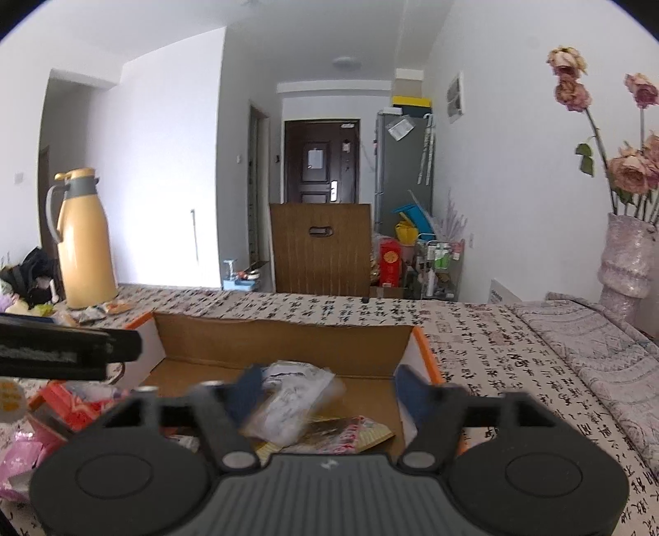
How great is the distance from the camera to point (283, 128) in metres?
4.231

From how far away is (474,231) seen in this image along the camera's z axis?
1664mm

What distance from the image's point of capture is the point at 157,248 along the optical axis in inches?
107.74

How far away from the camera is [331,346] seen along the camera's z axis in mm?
340

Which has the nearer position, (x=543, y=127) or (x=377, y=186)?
(x=543, y=127)

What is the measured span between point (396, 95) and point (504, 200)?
2.710 meters

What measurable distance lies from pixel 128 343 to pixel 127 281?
352.2 cm

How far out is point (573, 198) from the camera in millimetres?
699

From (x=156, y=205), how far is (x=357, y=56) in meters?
2.838

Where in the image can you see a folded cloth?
[597, 351]

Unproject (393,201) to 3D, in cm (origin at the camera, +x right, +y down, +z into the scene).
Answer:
(60.7, -93.5, 284.9)

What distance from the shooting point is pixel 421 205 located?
2.823 meters

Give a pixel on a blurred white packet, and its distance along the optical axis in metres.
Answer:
(288, 408), 0.255 metres

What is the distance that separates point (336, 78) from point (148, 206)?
310.6 cm

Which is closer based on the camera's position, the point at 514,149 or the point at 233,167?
the point at 514,149

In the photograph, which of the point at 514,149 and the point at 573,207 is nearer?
the point at 573,207

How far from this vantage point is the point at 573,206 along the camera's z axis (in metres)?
0.707

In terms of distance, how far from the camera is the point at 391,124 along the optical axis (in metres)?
2.593

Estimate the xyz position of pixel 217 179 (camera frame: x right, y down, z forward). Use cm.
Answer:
(-103.5, -108.3, 253.1)
